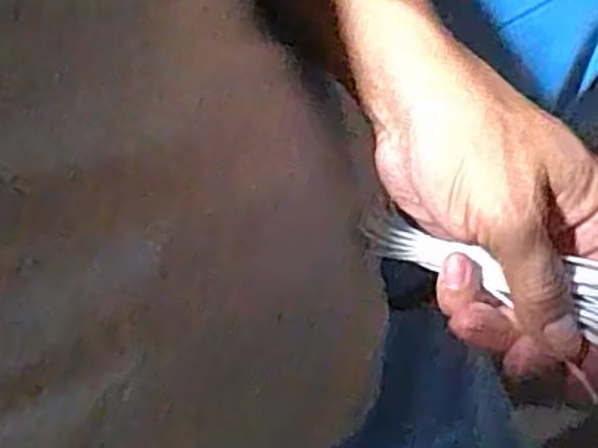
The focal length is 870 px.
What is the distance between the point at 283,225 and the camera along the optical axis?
36.1 cm

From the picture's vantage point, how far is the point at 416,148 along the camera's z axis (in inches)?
13.04

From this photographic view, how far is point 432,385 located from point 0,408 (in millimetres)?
319

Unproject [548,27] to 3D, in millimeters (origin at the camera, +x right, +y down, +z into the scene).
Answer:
(175, -138, 586)

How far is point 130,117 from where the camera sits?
0.912ft

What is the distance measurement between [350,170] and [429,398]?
0.577ft

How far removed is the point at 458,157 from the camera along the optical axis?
0.319 m

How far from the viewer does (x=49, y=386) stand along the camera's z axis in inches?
10.21

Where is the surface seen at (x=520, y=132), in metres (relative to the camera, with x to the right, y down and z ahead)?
(0.082, -0.034, 0.315)

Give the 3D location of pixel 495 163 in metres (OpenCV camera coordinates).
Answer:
(0.072, -0.022, 0.312)

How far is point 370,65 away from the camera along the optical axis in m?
0.351

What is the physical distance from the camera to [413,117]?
332 mm

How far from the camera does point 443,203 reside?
32.3 cm

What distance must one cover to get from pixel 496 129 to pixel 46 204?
0.156 meters

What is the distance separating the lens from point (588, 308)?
1.094ft

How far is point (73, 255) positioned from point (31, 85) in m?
0.049
